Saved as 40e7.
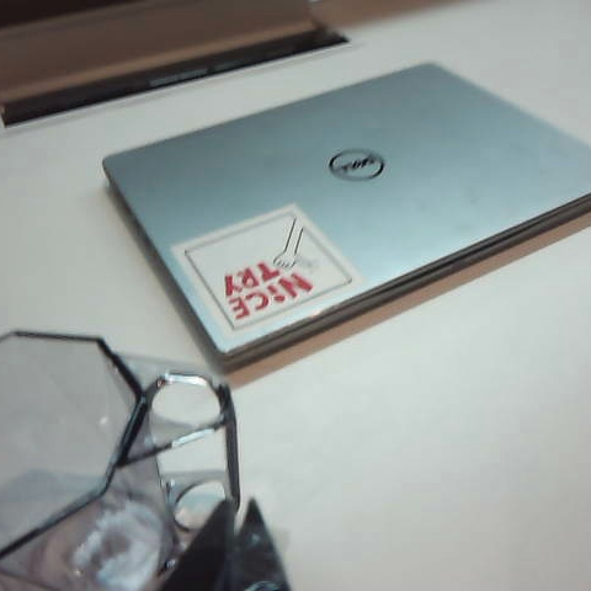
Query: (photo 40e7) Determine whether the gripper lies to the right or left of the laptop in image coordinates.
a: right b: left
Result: b
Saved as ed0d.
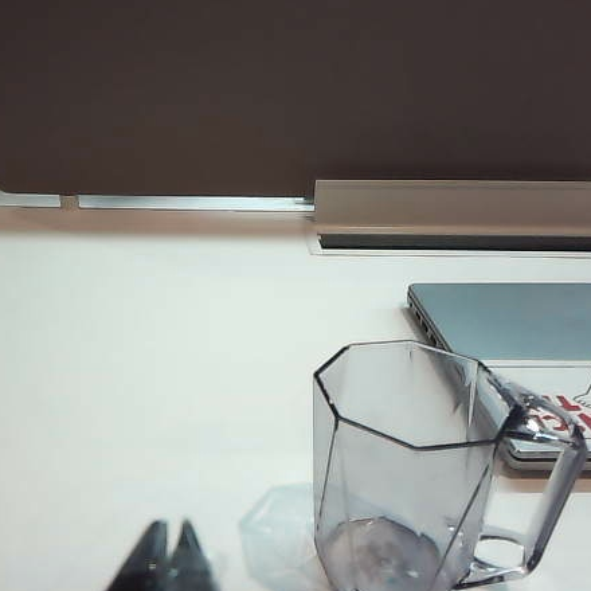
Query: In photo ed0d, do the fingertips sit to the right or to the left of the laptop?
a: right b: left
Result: b
